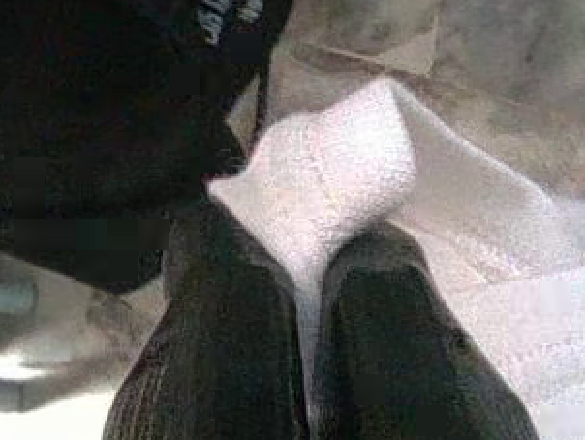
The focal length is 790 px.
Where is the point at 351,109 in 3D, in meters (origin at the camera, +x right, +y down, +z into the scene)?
(0.007, -0.013, 0.090)

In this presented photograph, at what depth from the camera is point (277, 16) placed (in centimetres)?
78.1

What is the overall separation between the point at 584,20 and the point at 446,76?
18.1 cm

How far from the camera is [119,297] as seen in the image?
143.9 cm

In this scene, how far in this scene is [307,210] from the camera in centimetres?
8.2

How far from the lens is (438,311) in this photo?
72mm

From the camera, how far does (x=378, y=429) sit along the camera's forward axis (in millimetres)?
63

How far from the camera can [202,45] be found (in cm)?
73.2

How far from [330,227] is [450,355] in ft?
0.064

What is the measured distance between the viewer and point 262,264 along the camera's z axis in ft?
0.242

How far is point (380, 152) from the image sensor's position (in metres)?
0.085

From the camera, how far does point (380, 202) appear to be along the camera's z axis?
3.29 inches

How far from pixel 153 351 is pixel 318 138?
0.031m

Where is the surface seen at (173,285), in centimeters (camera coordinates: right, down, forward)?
(-1.2, 0.6, 7.6)

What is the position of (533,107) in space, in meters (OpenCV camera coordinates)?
(0.277, -0.131, 0.920)

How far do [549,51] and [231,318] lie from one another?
3.020ft

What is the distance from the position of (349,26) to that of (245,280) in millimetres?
1112
